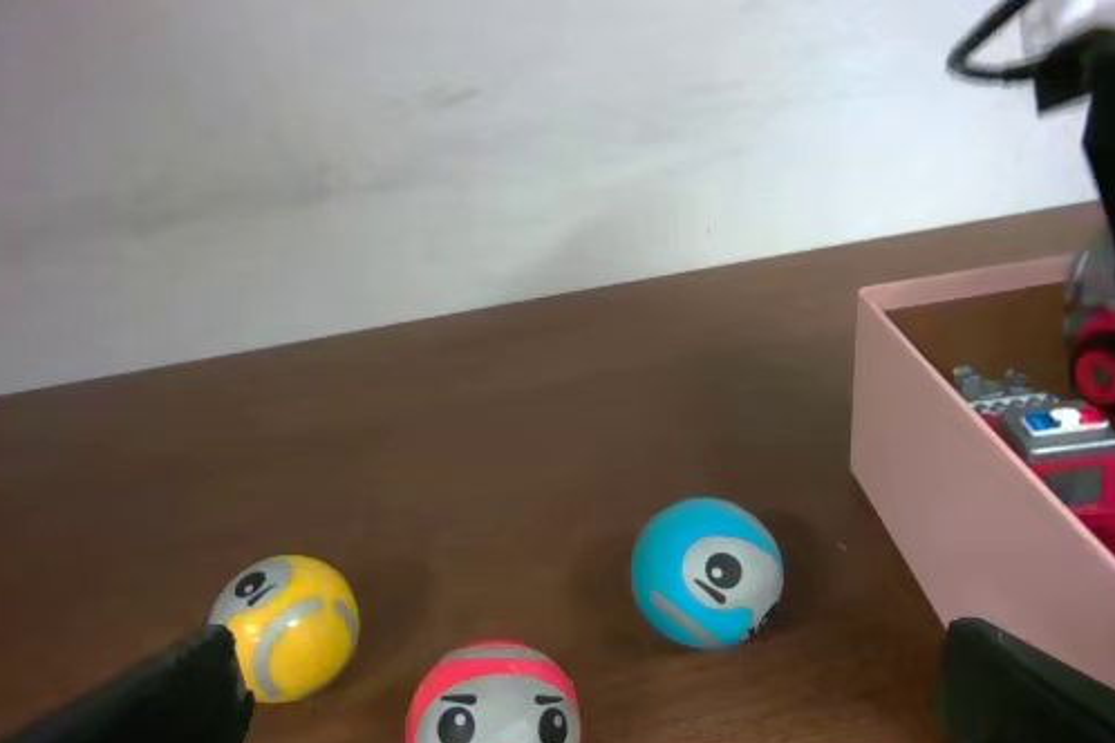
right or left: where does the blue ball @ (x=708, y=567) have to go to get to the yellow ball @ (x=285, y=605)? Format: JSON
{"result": "left"}
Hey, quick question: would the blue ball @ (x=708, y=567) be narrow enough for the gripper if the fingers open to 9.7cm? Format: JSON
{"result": true}
